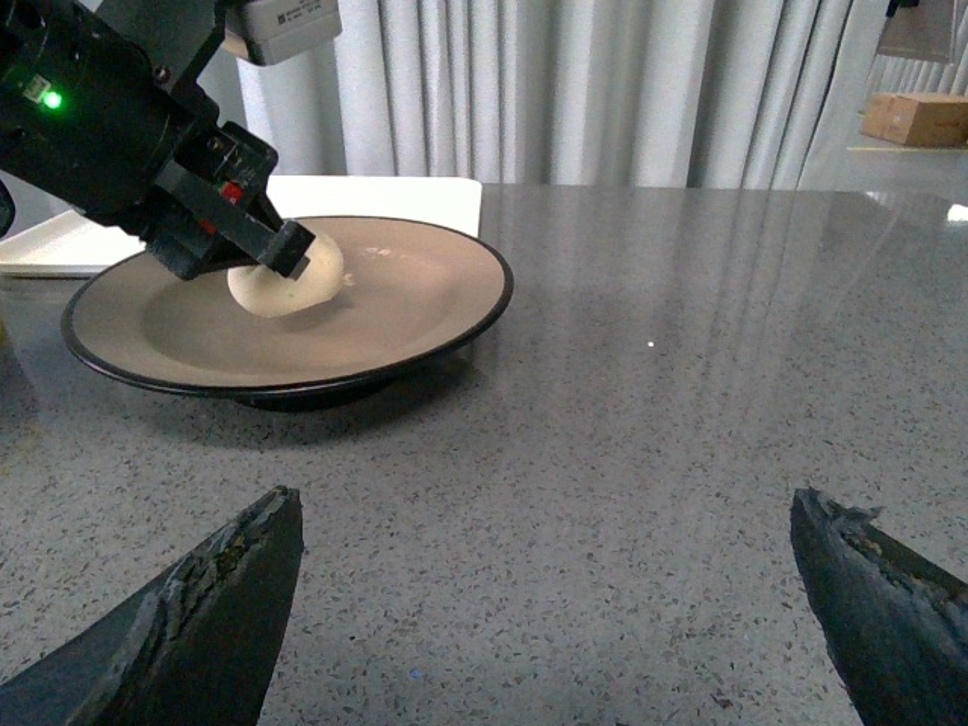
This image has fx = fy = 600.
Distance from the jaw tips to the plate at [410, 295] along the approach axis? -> 260 mm
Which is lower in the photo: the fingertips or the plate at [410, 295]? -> The fingertips
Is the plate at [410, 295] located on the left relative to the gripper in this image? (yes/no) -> Yes
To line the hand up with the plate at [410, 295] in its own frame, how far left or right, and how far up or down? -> Left 53 mm and down 73 mm
